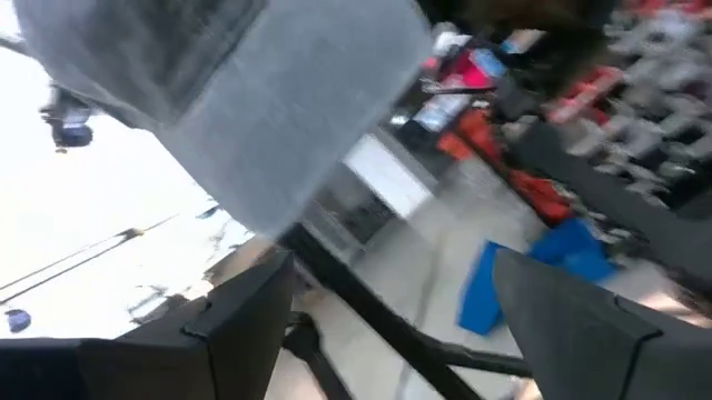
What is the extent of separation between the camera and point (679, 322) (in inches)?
2.42

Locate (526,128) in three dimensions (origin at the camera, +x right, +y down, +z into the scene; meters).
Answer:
(0.252, -0.110, 0.532)

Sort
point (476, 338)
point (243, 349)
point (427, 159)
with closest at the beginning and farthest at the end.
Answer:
point (243, 349), point (476, 338), point (427, 159)

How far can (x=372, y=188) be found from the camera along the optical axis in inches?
241.02

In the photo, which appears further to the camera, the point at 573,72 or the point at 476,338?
the point at 476,338

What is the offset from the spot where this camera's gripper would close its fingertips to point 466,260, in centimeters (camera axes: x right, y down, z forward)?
(107.7, 56.1, 346.7)

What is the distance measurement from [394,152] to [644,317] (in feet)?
19.776

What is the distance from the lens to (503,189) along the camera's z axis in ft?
8.505

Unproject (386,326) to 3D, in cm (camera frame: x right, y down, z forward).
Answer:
(4.5, 19.1, 55.5)

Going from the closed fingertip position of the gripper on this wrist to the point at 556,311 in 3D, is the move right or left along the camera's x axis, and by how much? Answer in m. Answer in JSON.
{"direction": "right", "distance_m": 0.032}

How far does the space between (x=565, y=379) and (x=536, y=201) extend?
8.637 ft

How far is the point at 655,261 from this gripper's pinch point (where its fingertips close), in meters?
0.483

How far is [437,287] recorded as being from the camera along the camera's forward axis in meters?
3.656

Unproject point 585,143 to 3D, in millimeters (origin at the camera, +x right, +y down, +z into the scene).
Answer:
(1211, -311, 1890)

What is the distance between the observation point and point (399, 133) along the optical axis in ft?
19.650

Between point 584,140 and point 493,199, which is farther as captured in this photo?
point 493,199

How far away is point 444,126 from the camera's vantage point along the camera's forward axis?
260.0 cm

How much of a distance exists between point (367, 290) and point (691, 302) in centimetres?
40.9

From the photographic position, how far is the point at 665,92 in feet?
5.595

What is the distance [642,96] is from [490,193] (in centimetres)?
110.5

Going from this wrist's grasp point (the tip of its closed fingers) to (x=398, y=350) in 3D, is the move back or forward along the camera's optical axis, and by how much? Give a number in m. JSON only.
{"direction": "forward", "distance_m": 0.449}

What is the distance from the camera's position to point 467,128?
2507 millimetres

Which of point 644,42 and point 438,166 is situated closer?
point 644,42

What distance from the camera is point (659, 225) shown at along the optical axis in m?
0.436

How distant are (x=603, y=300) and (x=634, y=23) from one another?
221.7 cm

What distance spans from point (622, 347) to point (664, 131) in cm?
223.7

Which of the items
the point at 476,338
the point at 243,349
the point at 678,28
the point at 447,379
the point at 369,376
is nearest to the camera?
the point at 243,349
